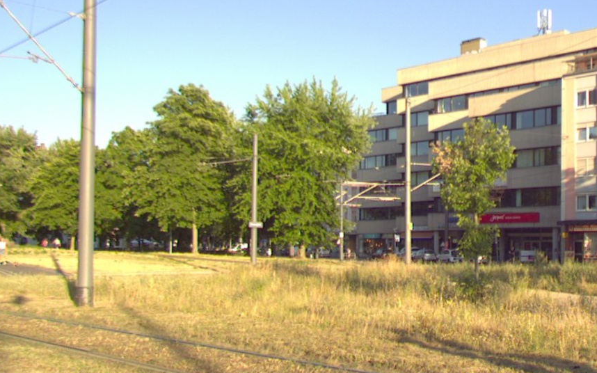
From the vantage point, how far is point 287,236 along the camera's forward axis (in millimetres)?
62926

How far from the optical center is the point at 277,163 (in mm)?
61358

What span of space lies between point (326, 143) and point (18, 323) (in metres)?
49.3

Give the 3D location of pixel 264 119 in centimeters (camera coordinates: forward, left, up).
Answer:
(6394, 275, 577)

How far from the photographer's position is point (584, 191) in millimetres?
56383

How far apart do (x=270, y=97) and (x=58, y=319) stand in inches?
2000

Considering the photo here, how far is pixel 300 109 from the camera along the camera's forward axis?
61123 mm

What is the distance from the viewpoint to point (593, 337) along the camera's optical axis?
10754mm

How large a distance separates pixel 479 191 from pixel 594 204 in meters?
48.8

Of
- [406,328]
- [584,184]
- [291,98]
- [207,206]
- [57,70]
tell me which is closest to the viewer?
[406,328]

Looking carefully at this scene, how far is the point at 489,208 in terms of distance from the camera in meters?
17.0

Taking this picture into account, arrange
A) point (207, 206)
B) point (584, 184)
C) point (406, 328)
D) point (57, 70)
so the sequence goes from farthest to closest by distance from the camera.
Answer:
1. point (207, 206)
2. point (584, 184)
3. point (57, 70)
4. point (406, 328)

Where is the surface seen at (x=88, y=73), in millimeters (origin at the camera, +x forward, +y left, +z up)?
(18559, 5027, 2687)

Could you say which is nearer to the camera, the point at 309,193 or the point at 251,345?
the point at 251,345

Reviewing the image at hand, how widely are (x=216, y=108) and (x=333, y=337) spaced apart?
61232mm

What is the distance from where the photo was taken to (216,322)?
14.3 meters

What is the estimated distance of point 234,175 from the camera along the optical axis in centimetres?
7121

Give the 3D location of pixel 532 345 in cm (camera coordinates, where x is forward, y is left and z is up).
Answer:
(1004, -354, -235)

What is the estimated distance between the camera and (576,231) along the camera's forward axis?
185ft

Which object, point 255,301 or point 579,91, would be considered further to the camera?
point 579,91

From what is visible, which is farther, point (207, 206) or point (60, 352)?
point (207, 206)

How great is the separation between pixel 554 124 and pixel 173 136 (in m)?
36.3

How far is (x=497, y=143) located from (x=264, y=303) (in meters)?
7.44
